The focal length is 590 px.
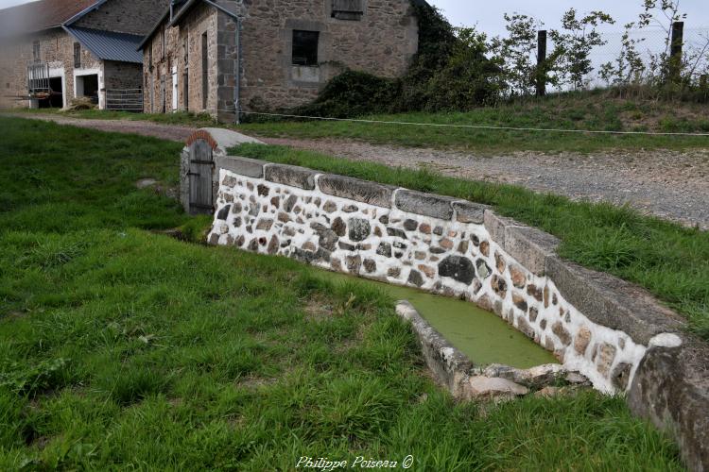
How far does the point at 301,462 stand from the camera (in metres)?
2.71

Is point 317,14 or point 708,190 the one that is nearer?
point 708,190

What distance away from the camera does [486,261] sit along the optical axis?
5273 mm

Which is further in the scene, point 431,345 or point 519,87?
point 519,87

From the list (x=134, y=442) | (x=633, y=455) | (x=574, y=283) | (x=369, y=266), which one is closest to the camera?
(x=633, y=455)

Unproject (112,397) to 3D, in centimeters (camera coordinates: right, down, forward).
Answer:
(-138, 92, 334)

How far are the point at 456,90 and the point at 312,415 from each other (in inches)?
576

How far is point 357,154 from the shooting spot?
1019 centimetres

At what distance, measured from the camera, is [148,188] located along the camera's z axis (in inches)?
368

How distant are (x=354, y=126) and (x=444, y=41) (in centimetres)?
624

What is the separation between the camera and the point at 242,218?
7.85 m

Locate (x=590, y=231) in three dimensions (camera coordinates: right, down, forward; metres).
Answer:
(1.75, -0.03, 4.34)

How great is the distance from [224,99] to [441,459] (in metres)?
15.5

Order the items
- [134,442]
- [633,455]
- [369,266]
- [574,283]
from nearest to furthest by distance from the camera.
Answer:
[633,455]
[134,442]
[574,283]
[369,266]

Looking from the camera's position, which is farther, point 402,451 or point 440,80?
point 440,80

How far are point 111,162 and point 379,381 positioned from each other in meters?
8.35

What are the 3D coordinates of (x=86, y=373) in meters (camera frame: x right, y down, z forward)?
(-1.66, 0.85, 3.62)

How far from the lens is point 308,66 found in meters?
17.7

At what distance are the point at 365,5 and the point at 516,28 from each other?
4811 mm

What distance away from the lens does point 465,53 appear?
664 inches

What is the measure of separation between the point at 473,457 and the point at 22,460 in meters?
2.08

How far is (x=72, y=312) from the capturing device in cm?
450

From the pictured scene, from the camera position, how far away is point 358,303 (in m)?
4.89
